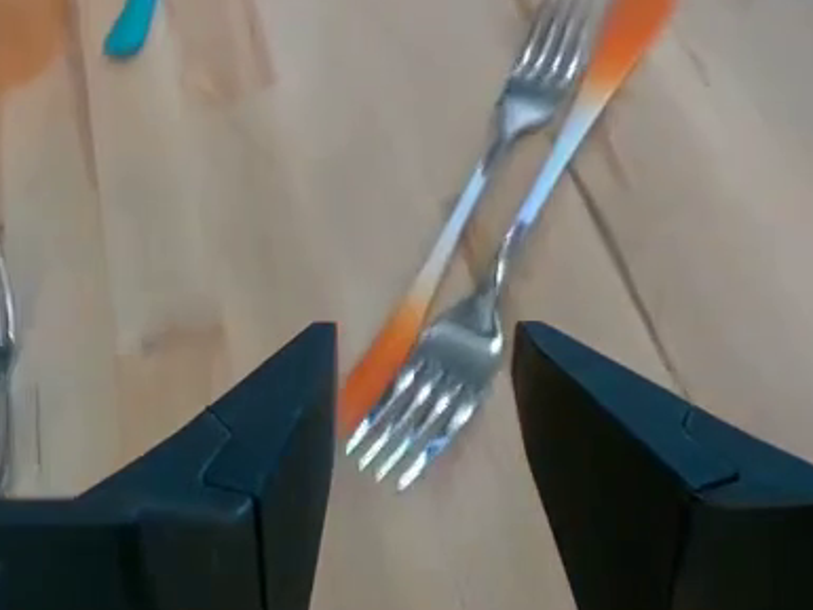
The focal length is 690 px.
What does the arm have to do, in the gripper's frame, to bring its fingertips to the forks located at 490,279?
Right by 1.0 in, down by 1.4 in, forward by 4.3 in
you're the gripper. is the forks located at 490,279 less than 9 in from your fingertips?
Yes
